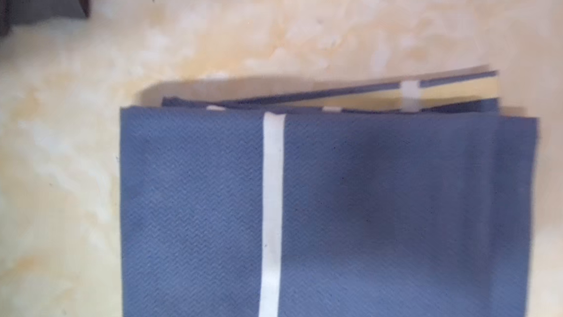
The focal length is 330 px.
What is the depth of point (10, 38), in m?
0.158
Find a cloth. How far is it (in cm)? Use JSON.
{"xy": [405, 191], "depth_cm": 13.5}
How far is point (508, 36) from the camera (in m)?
0.145
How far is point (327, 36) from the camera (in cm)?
14.9
